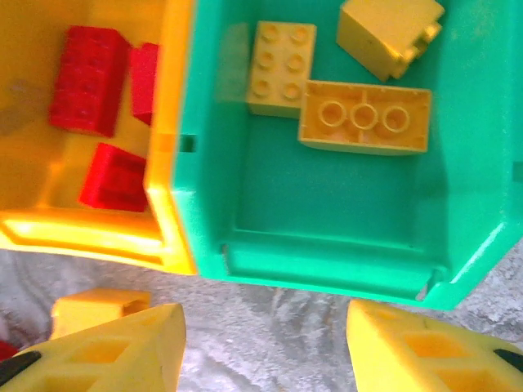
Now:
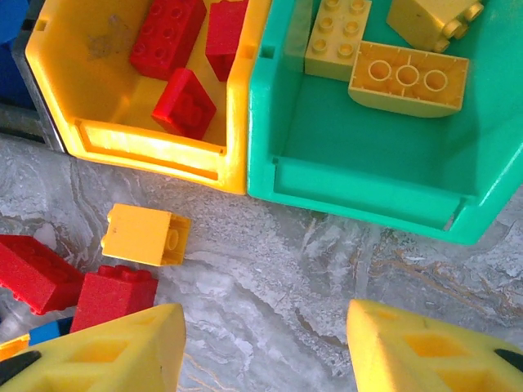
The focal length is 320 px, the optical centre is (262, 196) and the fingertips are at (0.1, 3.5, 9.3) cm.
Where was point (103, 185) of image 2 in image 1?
[48, 263]
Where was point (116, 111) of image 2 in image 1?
[46, 184]
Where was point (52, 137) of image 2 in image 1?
out of view
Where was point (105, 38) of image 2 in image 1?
[11, 111]
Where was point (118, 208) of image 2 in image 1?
[62, 305]
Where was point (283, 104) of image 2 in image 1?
[224, 177]
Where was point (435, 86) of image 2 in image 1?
[396, 125]
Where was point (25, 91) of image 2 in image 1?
out of view
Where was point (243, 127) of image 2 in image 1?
[177, 224]
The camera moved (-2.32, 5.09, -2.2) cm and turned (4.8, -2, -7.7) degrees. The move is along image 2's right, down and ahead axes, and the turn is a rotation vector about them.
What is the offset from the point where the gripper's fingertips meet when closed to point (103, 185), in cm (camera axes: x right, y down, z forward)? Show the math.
In image 1: (48, 263)
Lens distortion: small
Corrected for the turn = (48, 263) rotated by (-4.8, 2, 7.7) degrees = (52, 261)
Disparity in y = 261 - 185 = 76 px
Pixels from centre = 261 - 196 = 65 px
Depth = (focal length * move down - pixels from centre * move ahead) / disparity = (320 * 5.09 - 65 * (-2.2)) / 76 = (1628.8 - (-143)) / 76 = 1771.8 / 76 = 23.3 cm
Right of the camera = (x - centre x) * depth / focal length = (103 - 262) * 23.3 / 320 = -11.6 cm
Down from the camera = (y - centre y) * depth / focal length = (185 - 196) * 23.3 / 320 = -0.8 cm
Offset = (right, down, depth) - fingertips = (-11.6, -0.8, 23.3) - (0.1, 3.5, 9.3) = (-11.7, -4.3, 14.0) cm
Between the fingers? no
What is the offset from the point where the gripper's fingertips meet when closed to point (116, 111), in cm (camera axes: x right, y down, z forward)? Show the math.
In image 1: (46, 184)
Lens distortion: small
Corrected for the turn = (46, 184) rotated by (-4.8, 2, 7.7) degrees = (64, 183)
Disparity in y = 183 - 111 = 72 px
Pixels from centre = 183 - 196 = -13 px
Depth = (focal length * move down - pixels from centre * move ahead) / disparity = (320 * 5.09 - (-13) * (-2.2)) / 72 = (1628.8 - 28.6) / 72 = 1600.2 / 72 = 22.2 cm
Right of the camera = (x - centre x) * depth / focal length = (116 - 262) * 22.2 / 320 = -10.1 cm
Down from the camera = (y - centre y) * depth / focal length = (111 - 196) * 22.2 / 320 = -5.9 cm
Offset = (right, down, depth) - fingertips = (-10.1, -5.9, 22.2) - (0.1, 3.5, 9.3) = (-10.2, -9.4, 12.9) cm
Between the fingers? no
